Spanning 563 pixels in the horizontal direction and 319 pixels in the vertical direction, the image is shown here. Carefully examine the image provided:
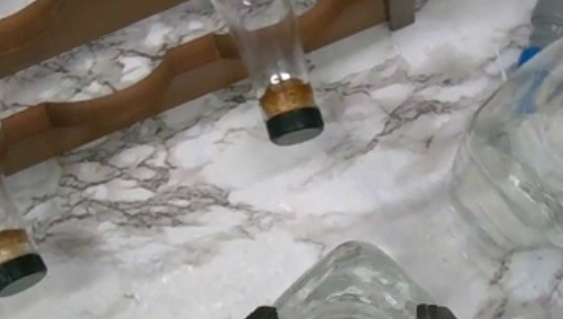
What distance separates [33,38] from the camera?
0.287 m

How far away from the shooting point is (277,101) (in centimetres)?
34.3

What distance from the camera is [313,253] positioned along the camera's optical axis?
15.13 inches

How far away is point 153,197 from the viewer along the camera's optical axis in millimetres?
407

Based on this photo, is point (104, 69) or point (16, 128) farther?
point (104, 69)

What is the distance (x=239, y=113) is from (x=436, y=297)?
6.07 inches

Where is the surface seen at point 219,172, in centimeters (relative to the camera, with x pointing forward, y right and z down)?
(40.2, -3.4, 0.8)

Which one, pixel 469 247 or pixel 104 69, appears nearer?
pixel 469 247

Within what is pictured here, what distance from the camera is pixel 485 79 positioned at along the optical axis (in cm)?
38.2

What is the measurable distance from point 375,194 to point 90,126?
0.161 metres

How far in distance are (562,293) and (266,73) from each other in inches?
7.81

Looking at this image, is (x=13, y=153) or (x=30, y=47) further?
(x=13, y=153)

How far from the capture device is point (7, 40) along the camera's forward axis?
11.39 inches

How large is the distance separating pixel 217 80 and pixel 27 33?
0.124 metres

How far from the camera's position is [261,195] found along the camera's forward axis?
1.297 ft

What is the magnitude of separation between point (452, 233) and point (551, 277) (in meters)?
0.060

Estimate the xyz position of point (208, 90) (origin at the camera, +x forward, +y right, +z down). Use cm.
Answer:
(40.3, -4.0, -3.8)

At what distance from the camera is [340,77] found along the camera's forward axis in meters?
0.398

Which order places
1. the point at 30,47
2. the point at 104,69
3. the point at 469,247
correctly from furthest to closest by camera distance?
1. the point at 104,69
2. the point at 469,247
3. the point at 30,47

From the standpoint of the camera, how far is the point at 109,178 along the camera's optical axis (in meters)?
0.414

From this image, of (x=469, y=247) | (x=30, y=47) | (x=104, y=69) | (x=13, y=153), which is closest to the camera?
(x=30, y=47)

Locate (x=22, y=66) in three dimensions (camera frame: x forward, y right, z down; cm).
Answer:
(30.0, -10.3, -3.6)

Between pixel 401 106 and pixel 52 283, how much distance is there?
226mm
